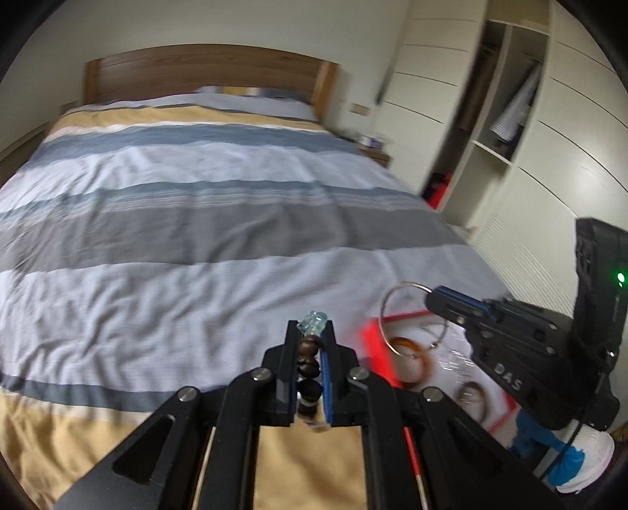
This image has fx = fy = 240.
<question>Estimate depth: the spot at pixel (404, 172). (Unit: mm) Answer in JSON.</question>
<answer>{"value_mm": 1574}</answer>
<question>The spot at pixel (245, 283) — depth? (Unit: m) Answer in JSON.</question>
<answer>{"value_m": 0.315}</answer>
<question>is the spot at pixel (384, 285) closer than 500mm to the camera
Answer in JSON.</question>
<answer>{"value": true}</answer>
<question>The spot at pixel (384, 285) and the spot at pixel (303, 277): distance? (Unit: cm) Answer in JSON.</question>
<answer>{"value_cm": 13.0}</answer>
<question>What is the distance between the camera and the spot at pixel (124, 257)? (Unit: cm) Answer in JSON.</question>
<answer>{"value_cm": 27.9}</answer>
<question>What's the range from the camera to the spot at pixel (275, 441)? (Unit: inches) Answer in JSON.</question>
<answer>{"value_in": 7.1}</answer>
